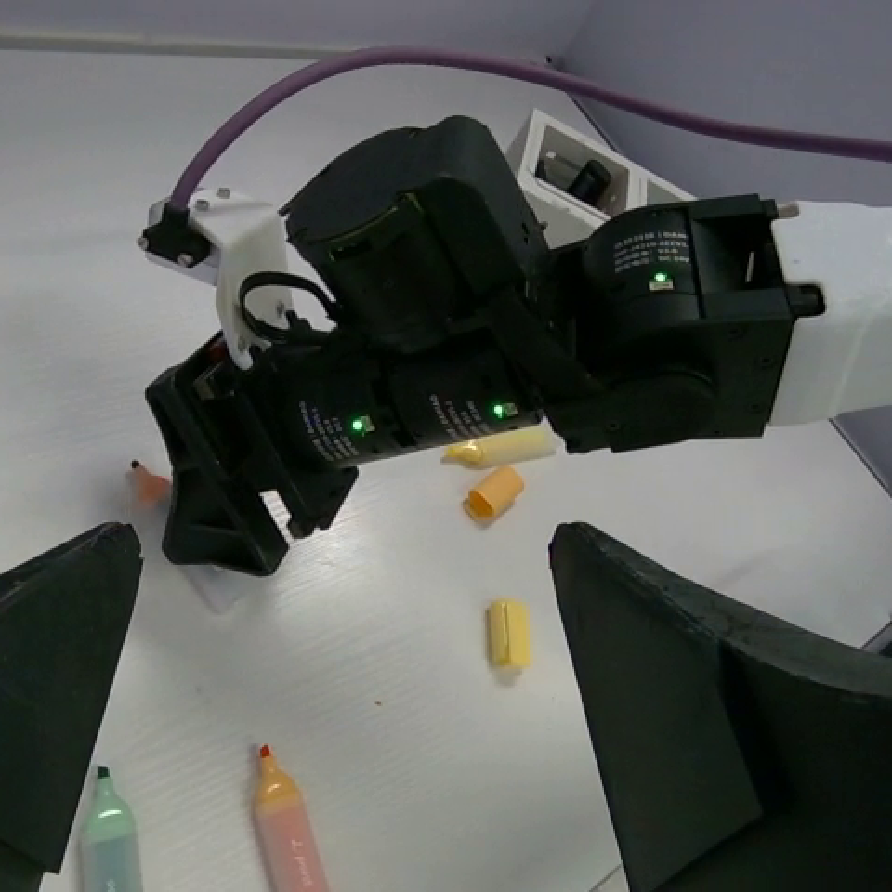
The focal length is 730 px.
**Which way, and how far, should the hand shift sideways to be centered on the orange highlighter near (281, 816)? Answer in a sentence.**
The side offset from the fingertips to the orange highlighter near (281, 816) works out to 3.7 cm left.

**Depth of the orange highlighter near (281, 816) from the viewer? Answer in a sentence.**
In camera coordinates, the orange highlighter near (281, 816) has a depth of 34.3 cm.

